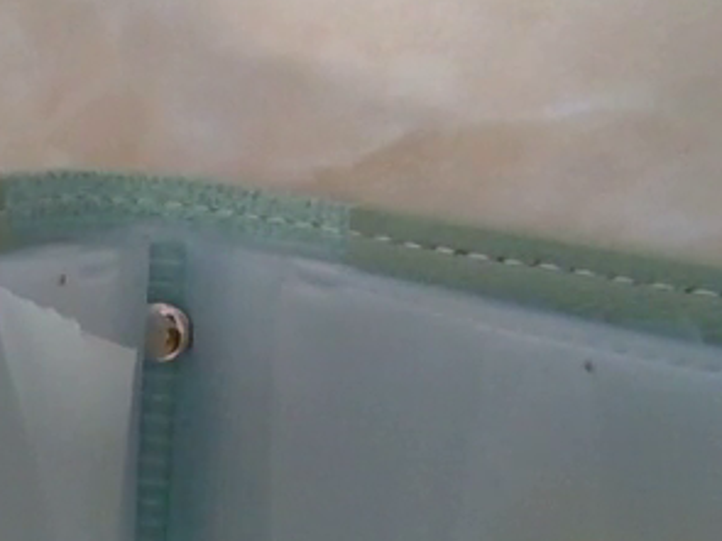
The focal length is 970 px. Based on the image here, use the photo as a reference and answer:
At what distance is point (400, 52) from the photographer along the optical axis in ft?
0.292

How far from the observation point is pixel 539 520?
85 millimetres

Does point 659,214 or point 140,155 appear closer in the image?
point 659,214

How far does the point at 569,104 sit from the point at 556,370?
22 millimetres

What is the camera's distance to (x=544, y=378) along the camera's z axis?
0.083m

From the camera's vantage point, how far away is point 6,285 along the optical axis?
3.20 inches

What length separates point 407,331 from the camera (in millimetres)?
89

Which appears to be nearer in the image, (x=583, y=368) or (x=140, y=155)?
(x=583, y=368)

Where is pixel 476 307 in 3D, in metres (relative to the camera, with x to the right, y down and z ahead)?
(0.010, 0.003, 0.086)

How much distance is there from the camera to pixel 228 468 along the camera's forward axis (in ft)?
0.329

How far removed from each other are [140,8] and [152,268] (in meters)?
0.027

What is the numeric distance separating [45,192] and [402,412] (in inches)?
1.85

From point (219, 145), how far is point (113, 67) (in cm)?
1.6

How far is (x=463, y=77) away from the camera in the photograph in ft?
0.285

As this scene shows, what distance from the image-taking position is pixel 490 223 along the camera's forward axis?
0.087m

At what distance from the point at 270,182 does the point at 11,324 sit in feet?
0.096

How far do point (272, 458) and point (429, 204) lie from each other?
0.030 meters

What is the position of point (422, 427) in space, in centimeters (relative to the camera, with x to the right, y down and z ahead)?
(0.5, 1.4, 8.9)

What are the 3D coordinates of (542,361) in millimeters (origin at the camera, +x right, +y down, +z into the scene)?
(15, 8, 83)

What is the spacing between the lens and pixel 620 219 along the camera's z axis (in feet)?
0.272
